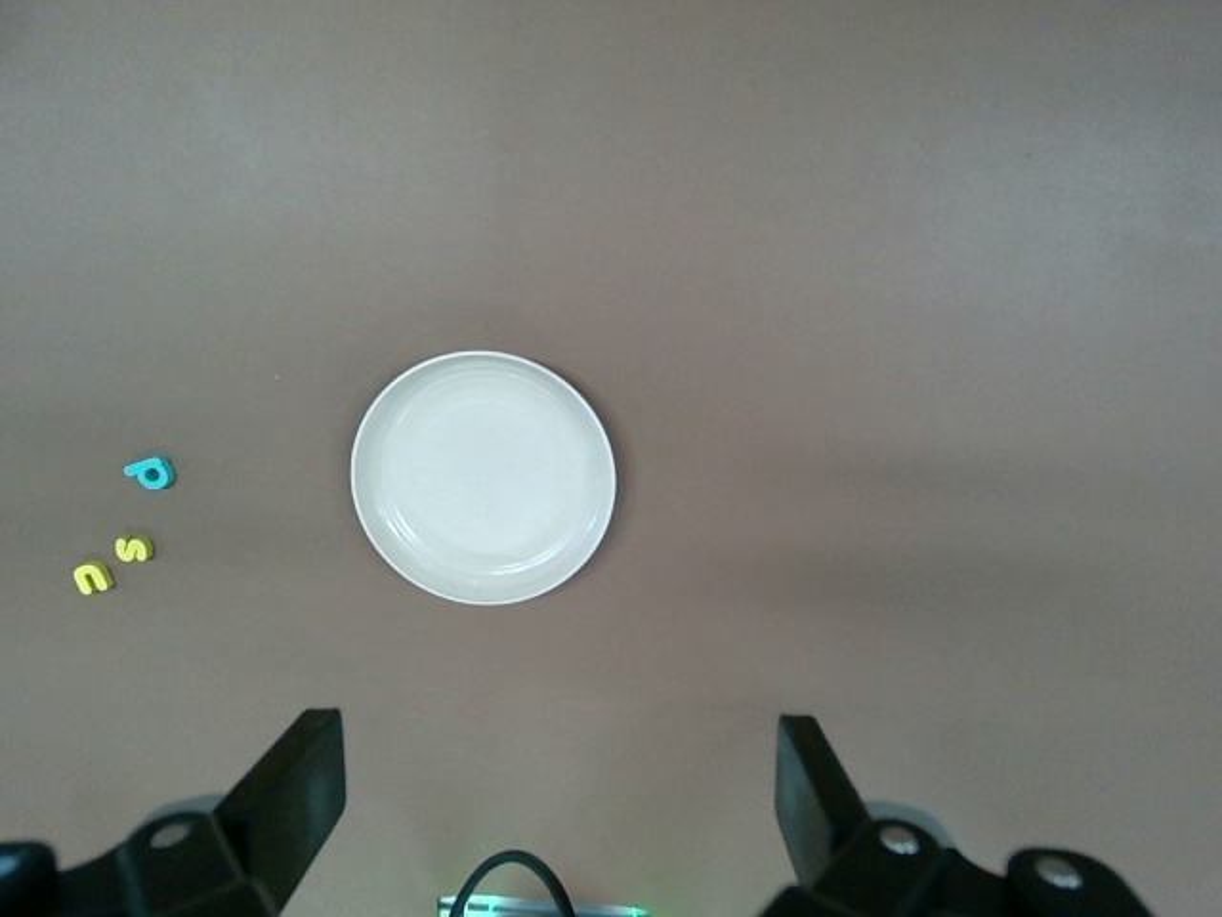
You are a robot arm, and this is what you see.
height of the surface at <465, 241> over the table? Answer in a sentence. It's 0 mm up.
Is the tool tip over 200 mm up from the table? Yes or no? Yes.
